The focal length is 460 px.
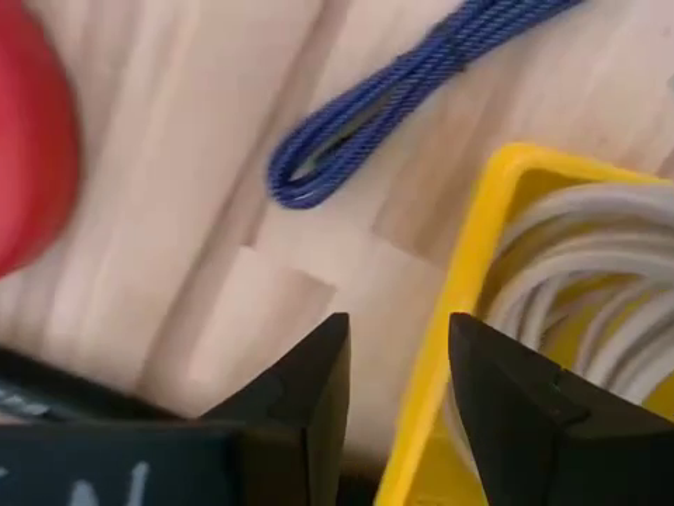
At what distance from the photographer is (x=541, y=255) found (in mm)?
150

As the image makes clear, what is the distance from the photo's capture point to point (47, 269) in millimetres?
209

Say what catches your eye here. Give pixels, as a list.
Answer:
- short blue cable (386, 97)

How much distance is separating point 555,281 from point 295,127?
0.365 ft

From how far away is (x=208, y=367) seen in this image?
222 millimetres

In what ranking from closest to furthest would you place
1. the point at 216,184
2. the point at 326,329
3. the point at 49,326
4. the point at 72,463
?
the point at 72,463
the point at 326,329
the point at 216,184
the point at 49,326

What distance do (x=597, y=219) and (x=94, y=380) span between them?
233 mm

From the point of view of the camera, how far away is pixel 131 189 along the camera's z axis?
0.19 m

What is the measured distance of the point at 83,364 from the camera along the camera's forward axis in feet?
0.74

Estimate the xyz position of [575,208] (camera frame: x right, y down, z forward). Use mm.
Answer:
(70, -13, 130)

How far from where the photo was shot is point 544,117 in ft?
0.56

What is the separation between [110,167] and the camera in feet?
0.62

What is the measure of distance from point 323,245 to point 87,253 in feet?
0.34

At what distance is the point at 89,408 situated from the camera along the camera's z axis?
0.22 metres

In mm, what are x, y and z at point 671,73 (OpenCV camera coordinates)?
(125, -67, 161)

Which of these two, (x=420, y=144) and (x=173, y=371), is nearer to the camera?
(x=420, y=144)

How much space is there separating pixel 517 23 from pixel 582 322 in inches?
4.51

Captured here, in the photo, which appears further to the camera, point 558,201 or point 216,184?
point 216,184
